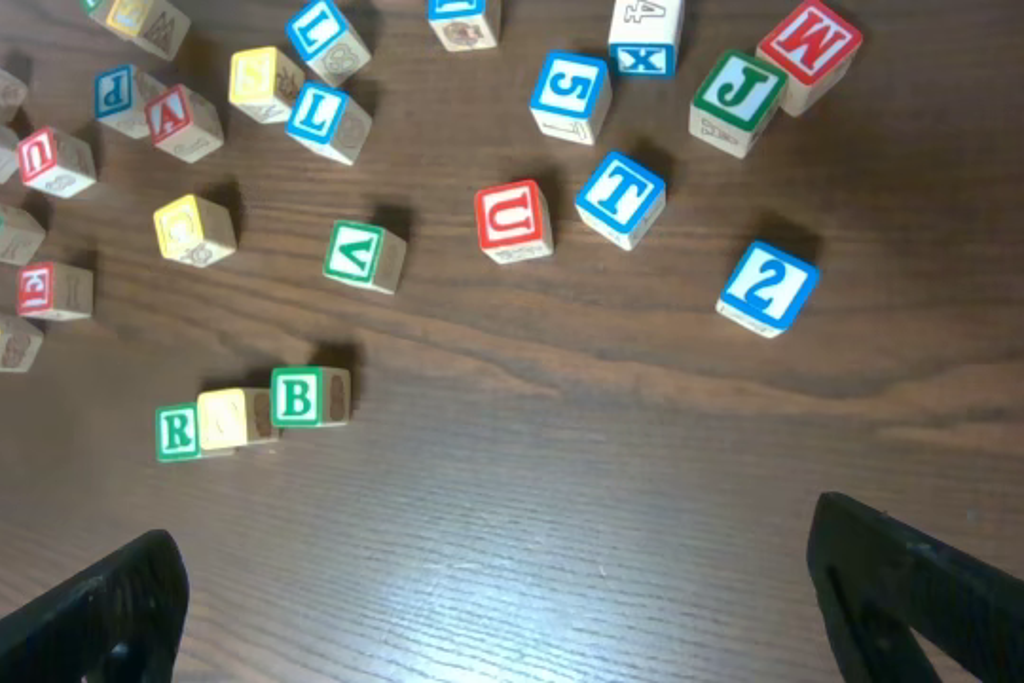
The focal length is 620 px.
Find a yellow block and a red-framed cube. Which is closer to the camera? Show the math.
Yellow block: pixel (175, 219), depth: about 35.1 cm
Red-framed cube: pixel (509, 205), depth: about 29.0 cm
Depths: 29.0 < 35.1
Closer: red-framed cube
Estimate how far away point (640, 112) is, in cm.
30.7
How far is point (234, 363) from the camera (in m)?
0.36
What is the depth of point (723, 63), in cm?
26.7
